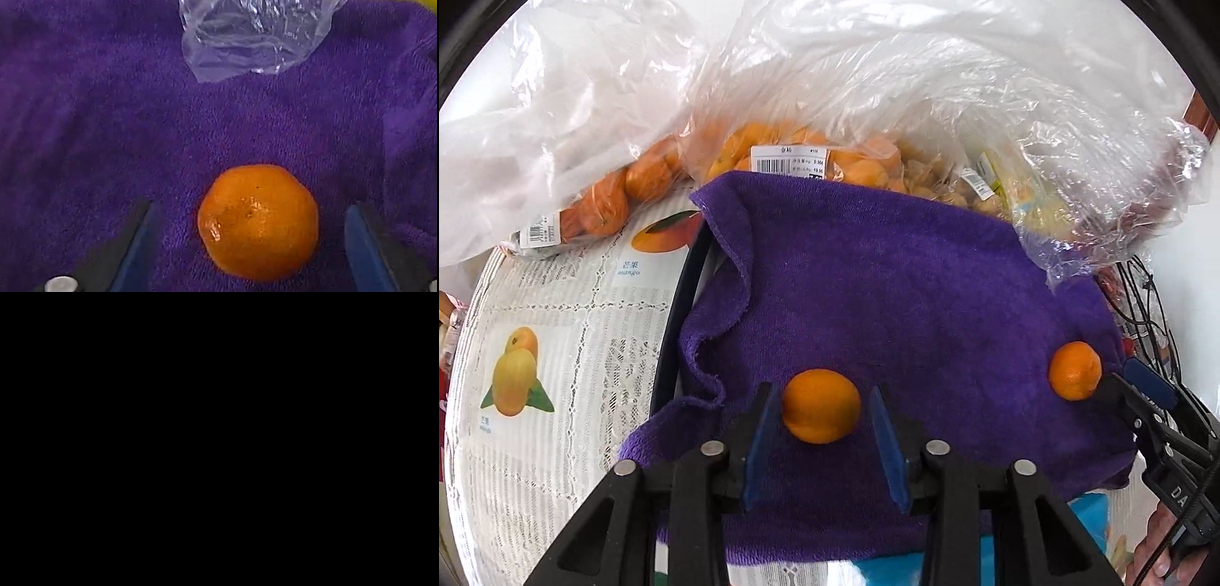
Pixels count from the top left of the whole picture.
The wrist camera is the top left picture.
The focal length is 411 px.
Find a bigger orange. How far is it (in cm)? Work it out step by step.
Location: (259, 222)
Endpoints: (197, 223), (319, 223)
Span in the image = 319 - 197 = 122 px
Real span ≈ 4.2 cm
Depth = focal length × real span / span in the image = 411 × 4.2 / 122 = 14.1 cm
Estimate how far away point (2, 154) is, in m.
0.204
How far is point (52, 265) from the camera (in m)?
0.162
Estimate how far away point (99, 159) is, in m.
0.198
